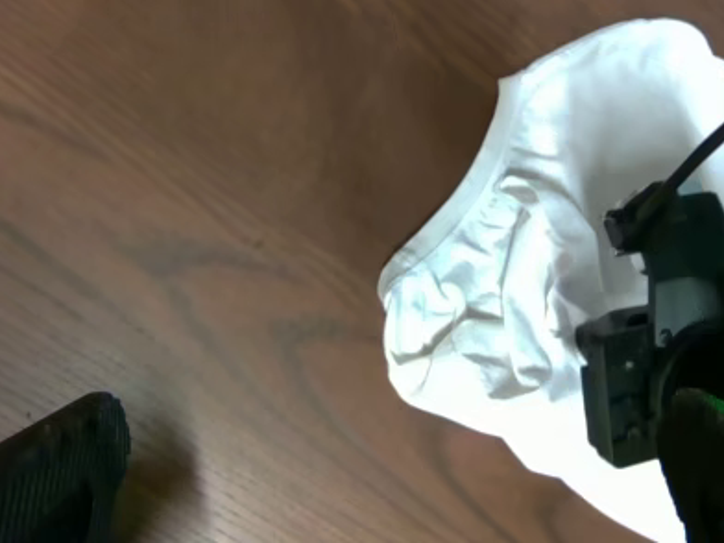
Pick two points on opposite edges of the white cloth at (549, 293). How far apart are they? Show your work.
True size ≈ 31.6 cm
Endpoints: (522, 460), (592, 33)
Apparent size = √((592 - 522)² + (460 - 33)²) = 433 px
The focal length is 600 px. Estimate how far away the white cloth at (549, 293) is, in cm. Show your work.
Distance = focal length × true size / apparent size = 600 × 31.6 / 433 = 43.8 cm
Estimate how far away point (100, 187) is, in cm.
37.0
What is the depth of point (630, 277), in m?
0.43
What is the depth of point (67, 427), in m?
0.08
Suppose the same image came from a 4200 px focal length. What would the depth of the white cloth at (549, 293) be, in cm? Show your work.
Distance = focal length × true size / apparent size = 4200 × 31.6 / 433 = 306.5 cm
